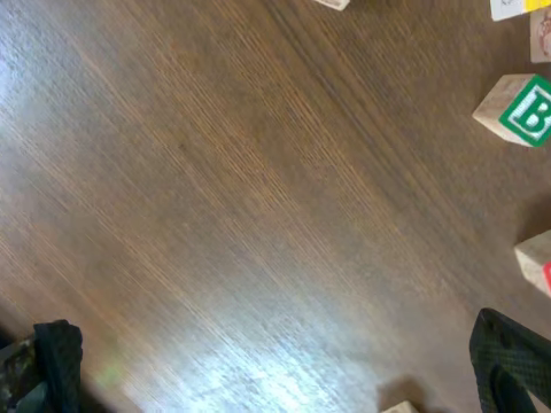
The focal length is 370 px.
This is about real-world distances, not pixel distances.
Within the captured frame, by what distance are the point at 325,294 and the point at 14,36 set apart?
0.906 ft

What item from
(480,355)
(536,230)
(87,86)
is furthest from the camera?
(536,230)

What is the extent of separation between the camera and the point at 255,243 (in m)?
0.27

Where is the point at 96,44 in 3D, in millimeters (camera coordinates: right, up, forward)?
(-114, 104, 233)

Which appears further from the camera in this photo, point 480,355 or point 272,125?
point 272,125

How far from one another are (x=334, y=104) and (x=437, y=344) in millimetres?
205

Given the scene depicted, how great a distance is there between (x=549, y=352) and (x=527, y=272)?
9.37 inches

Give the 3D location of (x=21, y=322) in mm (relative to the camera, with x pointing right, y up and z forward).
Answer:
(-212, -97, 301)

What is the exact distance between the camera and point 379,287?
11.13 inches

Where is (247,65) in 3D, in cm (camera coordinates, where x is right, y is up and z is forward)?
(-1.8, 8.9, 23.6)

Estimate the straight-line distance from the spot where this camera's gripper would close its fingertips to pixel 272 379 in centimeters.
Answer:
24.4

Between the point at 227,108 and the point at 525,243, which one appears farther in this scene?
the point at 525,243

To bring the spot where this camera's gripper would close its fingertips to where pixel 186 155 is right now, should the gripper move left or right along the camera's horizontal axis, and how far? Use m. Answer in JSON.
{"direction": "left", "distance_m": 0.057}

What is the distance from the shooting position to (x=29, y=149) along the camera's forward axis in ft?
0.84

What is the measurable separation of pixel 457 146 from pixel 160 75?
0.657 ft

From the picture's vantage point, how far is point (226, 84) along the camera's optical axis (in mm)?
239

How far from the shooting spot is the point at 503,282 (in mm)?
279

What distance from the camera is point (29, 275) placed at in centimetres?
28.7

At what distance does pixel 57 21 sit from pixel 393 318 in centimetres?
31.2

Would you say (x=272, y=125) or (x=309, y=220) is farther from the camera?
(x=309, y=220)

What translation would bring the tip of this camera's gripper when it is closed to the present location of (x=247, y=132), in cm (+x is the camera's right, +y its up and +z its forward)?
(-1.5, 8.3, 15.4)

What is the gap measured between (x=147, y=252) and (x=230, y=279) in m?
0.07

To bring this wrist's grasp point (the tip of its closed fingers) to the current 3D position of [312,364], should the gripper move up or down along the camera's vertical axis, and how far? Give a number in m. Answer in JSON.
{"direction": "down", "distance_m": 0.096}

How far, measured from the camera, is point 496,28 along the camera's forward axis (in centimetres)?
22.7

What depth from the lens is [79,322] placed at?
0.30 metres

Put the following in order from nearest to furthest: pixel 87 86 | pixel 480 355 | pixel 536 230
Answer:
pixel 480 355, pixel 87 86, pixel 536 230

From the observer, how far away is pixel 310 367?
308mm
